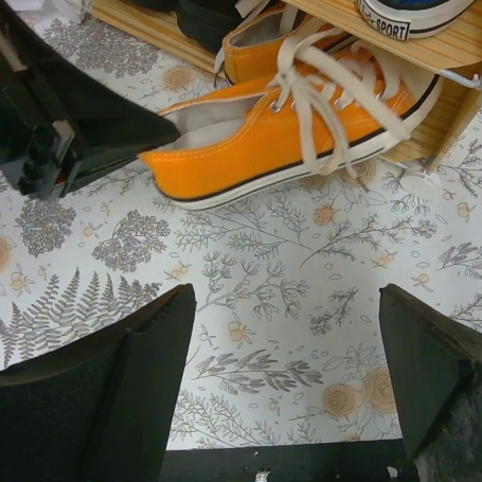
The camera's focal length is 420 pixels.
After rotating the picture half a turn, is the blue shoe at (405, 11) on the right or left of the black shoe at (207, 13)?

left

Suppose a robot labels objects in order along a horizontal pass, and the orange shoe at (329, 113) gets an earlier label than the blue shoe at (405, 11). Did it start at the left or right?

left

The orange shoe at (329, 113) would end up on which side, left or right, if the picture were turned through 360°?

right

